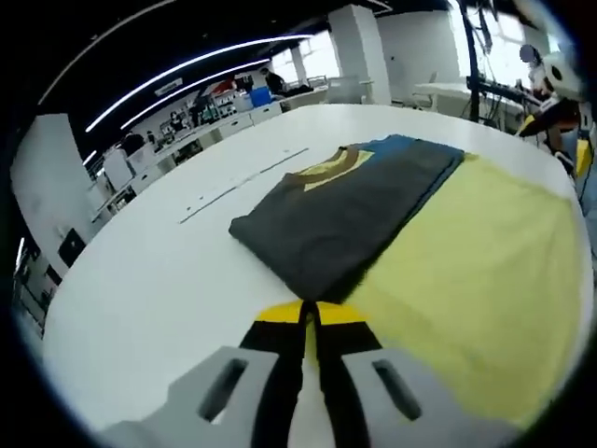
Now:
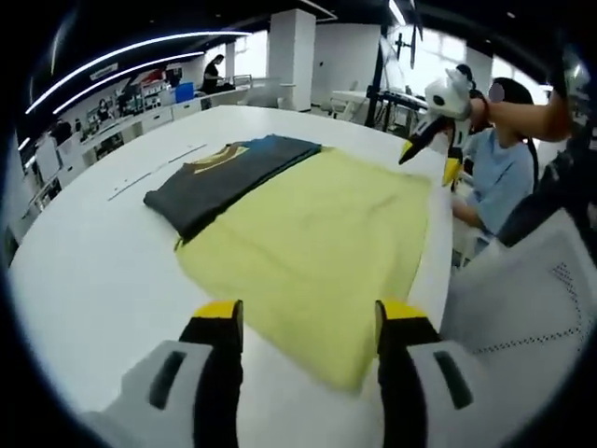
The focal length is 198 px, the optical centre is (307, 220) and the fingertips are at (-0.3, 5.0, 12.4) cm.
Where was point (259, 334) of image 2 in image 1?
out of view
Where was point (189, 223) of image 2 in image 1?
[328, 287]
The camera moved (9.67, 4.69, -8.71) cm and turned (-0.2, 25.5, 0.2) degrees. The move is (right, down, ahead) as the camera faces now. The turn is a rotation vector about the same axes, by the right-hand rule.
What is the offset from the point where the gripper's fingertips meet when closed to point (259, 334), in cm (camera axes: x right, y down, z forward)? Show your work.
Same point in image 1: out of view, so can't triangulate
Depth: about 13.5 cm
Right of the camera: about -3.8 cm
Down from the camera: about 9.1 cm
Offset = (right, down, depth) - fingertips = (-3.8, 9.1, 13.5) - (-0.3, 5.0, 12.4) = (-3.5, 4.1, 1.1) cm
Between the fingers? no
